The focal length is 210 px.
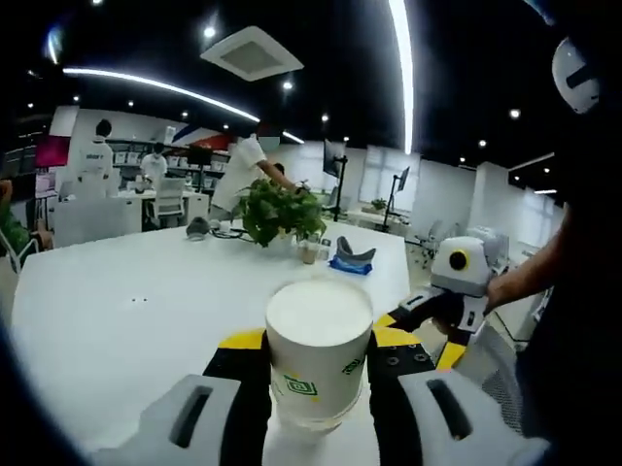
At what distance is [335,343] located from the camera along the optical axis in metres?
0.073

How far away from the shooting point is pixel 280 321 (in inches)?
3.30

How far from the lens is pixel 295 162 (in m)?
5.941

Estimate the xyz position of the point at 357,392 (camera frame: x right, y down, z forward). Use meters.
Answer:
(0.027, 0.104, 0.102)

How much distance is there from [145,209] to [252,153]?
6.934ft

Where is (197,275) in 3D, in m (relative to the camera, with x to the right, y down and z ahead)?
(-0.374, 0.135, 0.564)

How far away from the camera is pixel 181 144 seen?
4.418 m

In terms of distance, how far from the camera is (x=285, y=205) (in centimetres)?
77.9

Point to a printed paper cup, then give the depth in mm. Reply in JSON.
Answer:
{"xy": [318, 361], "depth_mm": 75}

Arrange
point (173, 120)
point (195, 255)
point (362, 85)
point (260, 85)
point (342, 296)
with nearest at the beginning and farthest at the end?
point (342, 296)
point (195, 255)
point (362, 85)
point (260, 85)
point (173, 120)

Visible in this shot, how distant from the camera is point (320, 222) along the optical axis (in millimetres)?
861

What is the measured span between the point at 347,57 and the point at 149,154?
12.174 ft

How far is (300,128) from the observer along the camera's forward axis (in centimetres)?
532.8

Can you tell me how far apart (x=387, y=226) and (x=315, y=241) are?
2.639 metres

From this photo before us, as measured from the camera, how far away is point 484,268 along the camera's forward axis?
172mm

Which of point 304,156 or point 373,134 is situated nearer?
point 373,134

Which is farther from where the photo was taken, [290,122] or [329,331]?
[290,122]

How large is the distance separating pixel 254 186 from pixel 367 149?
5586 millimetres
